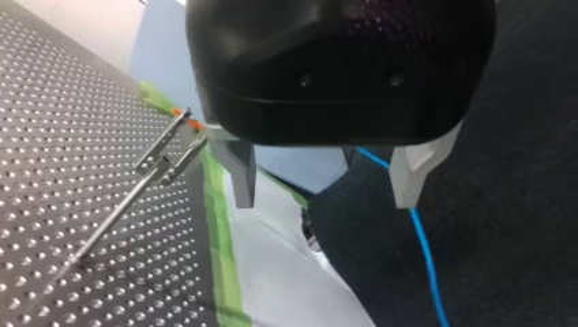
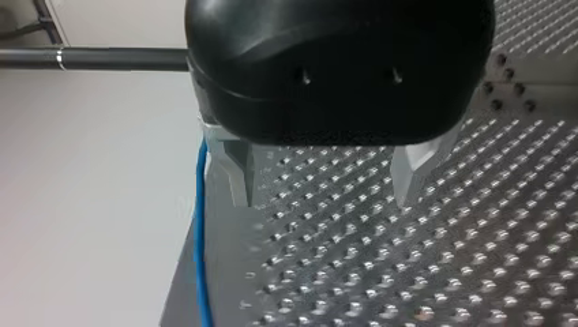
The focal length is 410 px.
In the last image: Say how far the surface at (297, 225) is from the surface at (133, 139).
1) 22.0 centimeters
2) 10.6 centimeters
1) 22.0 centimeters
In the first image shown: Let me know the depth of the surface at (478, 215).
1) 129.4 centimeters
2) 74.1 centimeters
2) 74.1 centimeters
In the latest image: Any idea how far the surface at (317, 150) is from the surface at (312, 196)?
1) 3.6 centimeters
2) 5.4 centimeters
2) 5.4 centimeters
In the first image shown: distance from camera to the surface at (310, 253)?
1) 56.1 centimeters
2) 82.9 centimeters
2) 82.9 centimeters
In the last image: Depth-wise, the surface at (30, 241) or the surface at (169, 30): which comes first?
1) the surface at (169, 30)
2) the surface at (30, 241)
2) the surface at (30, 241)
